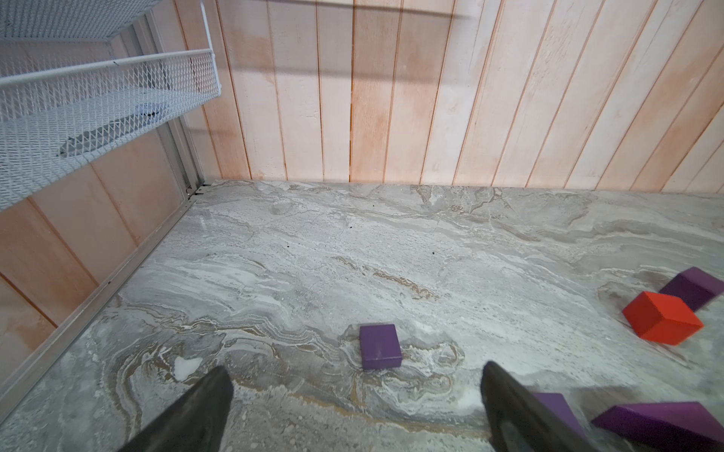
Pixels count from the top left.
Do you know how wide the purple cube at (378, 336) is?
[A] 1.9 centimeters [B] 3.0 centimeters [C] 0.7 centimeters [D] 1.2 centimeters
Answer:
[B] 3.0 centimeters
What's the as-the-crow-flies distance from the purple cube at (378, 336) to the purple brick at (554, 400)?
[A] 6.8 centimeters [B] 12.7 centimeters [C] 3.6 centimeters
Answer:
[B] 12.7 centimeters
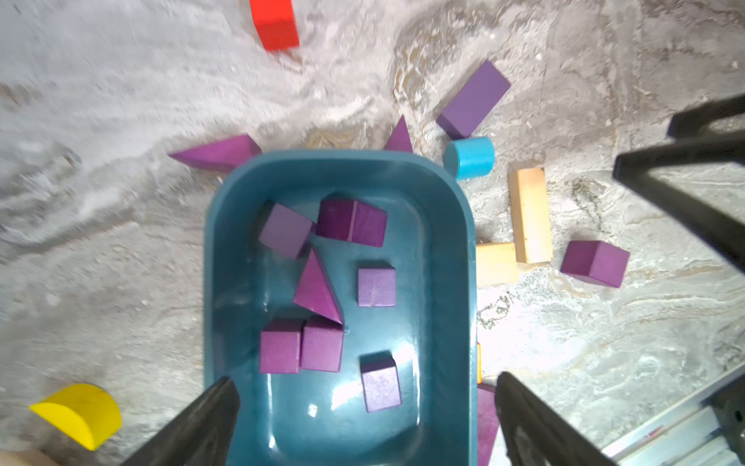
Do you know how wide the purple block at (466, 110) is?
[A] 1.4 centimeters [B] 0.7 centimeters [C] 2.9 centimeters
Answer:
[C] 2.9 centimeters
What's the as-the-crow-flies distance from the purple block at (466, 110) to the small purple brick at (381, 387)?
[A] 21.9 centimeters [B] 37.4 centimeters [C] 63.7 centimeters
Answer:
[A] 21.9 centimeters
